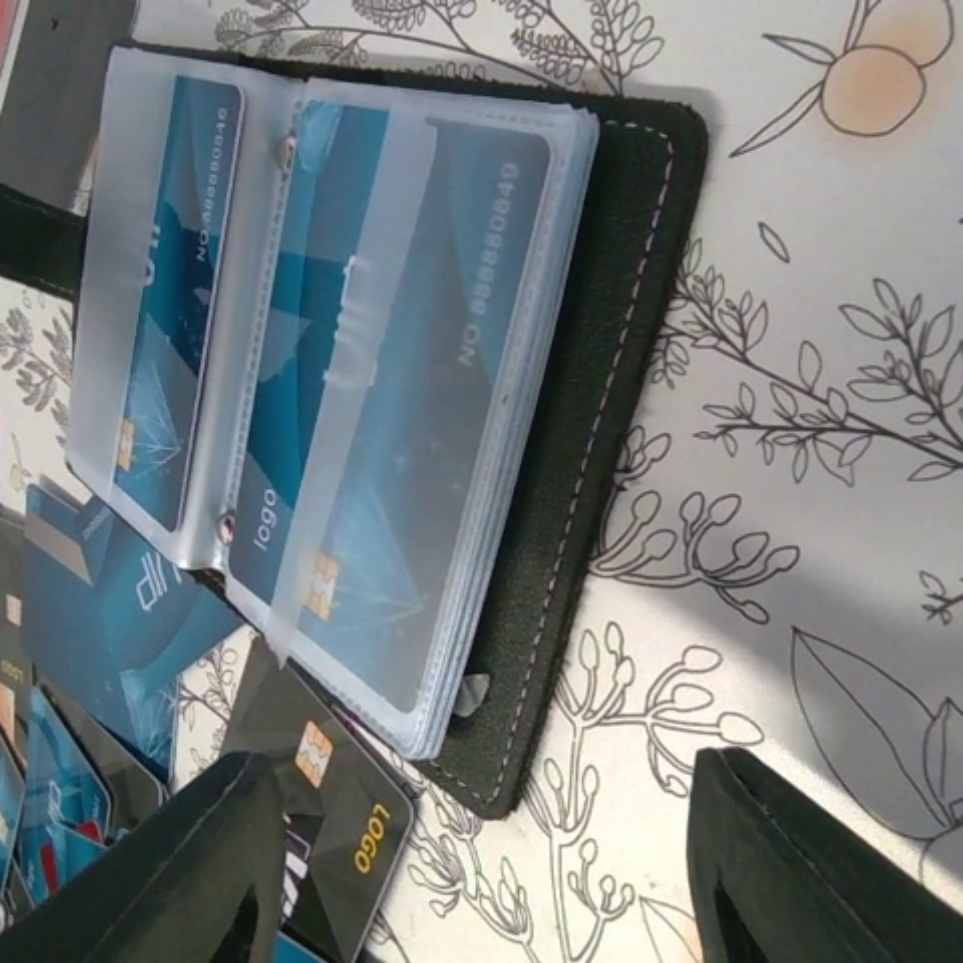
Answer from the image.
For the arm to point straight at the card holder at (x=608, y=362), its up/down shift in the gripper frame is 3.9 cm up.
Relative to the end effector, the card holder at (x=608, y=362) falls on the right.
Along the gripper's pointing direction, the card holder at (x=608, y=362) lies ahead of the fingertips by 3.6 cm.
